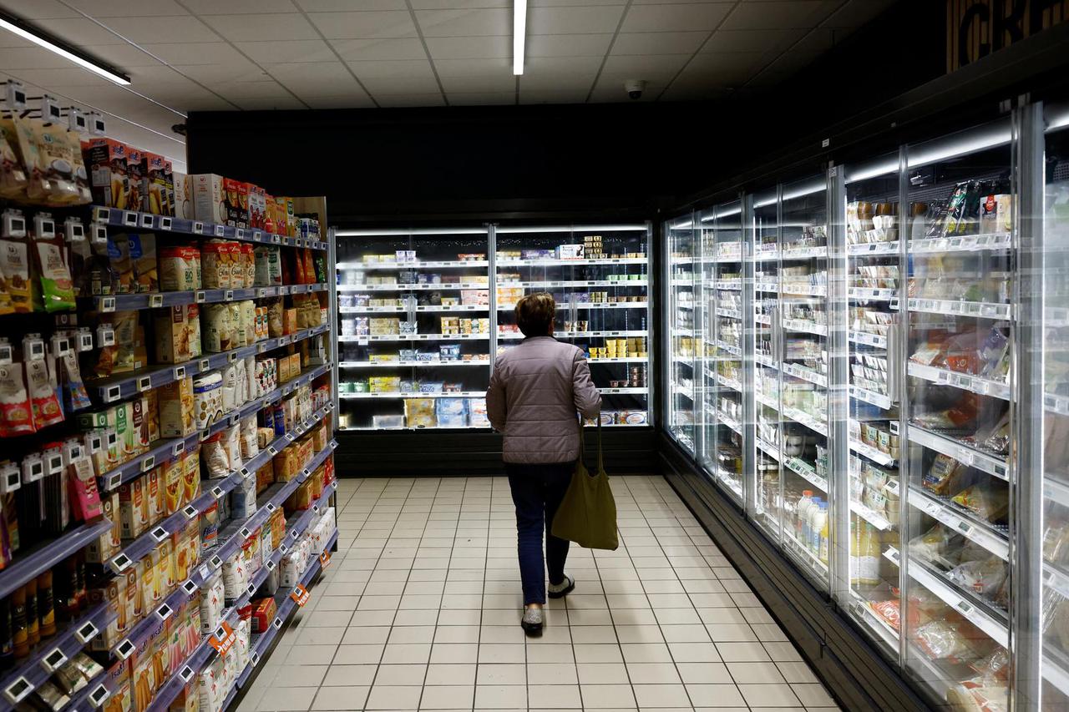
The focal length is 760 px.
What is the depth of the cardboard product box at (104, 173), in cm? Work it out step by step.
Endpoints: (104, 137), (110, 207)
Physical span ≈ 22.2 cm
Span in the image = √((110 - 104)² + (207 - 137)²) = 70 px
Depth = focal length × physical span / span in the image = 760 × 22.2 / 70 = 241.0 cm
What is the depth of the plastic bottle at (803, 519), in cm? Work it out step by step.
Endpoints: (807, 489), (797, 538)
Physical span ≈ 25.9 cm
Span in the image = √((807 - 797)² + (538 - 489)²) = 50 px
Depth = focal length × physical span / span in the image = 760 × 25.9 / 50 = 393.7 cm
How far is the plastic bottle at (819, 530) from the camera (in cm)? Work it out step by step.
Endpoints: (820, 497), (819, 560)
Physical span ≈ 30.7 cm
Span in the image = √((820 - 819)² + (560 - 497)²) = 63 px
Depth = focal length × physical span / span in the image = 760 × 30.7 / 63 = 370.3 cm
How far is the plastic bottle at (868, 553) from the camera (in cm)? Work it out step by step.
Endpoints: (871, 526), (869, 583)
Physical span ≈ 24.5 cm
Span in the image = √((871 - 869)² + (583 - 526)²) = 57 px
Depth = focal length × physical span / span in the image = 760 × 24.5 / 57 = 326.7 cm
